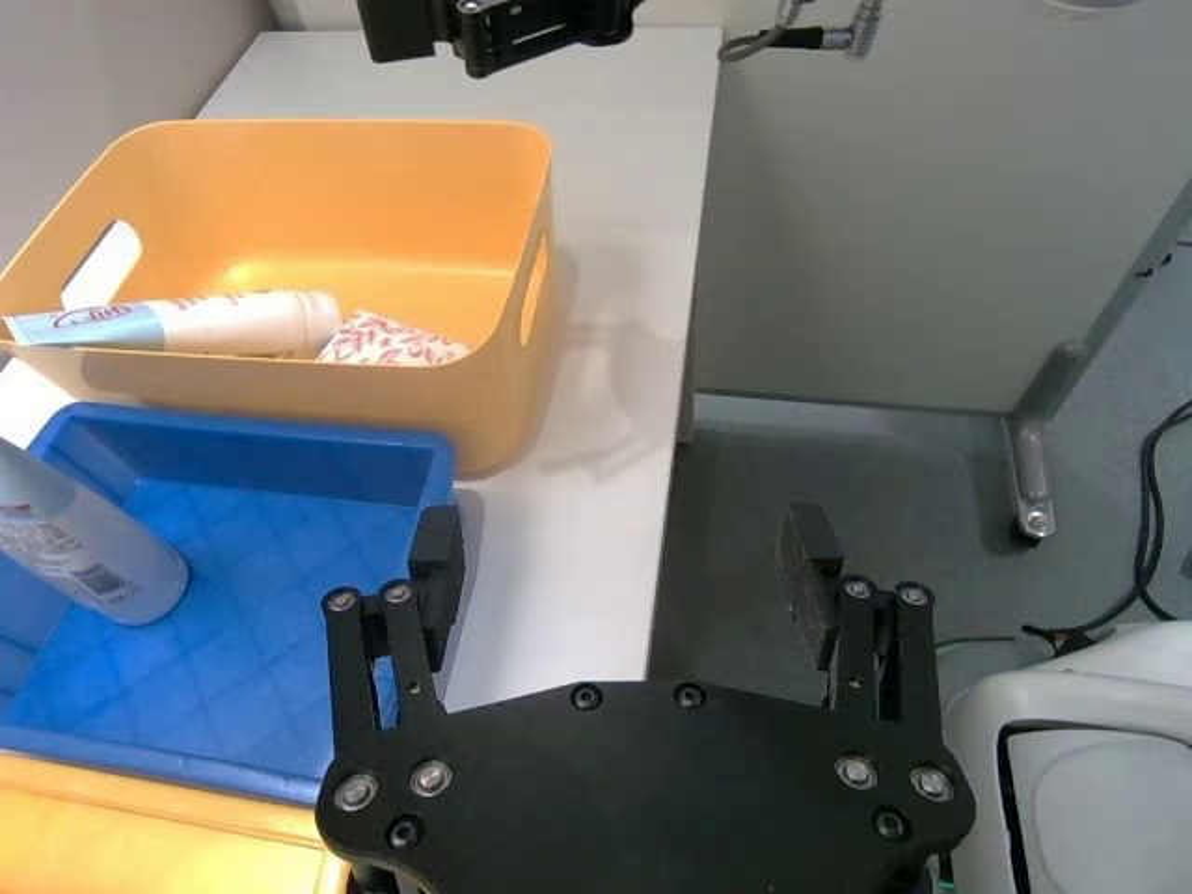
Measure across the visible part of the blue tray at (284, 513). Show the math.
Physical span ≈ 18.3 cm
Opposite edges: (183, 780), (243, 420)
Span in the image = √((243 - 183)² + (780 - 420)²) = 365 px
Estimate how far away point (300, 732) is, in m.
0.37
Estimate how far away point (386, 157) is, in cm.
43.2
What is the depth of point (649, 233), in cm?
59.7
